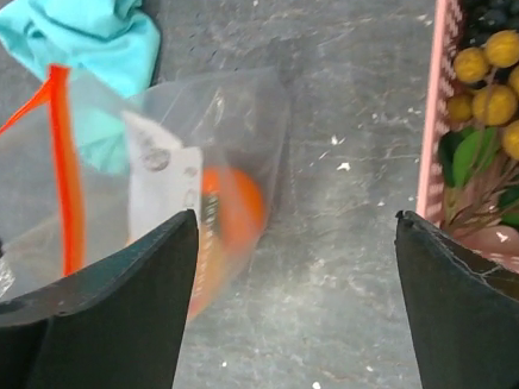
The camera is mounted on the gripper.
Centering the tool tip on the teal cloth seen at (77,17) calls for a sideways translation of 0.222m to the left.
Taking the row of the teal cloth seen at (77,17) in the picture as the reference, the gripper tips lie below it.
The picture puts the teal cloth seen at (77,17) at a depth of 0.465m.
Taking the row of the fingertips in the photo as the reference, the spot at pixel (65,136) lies above it.
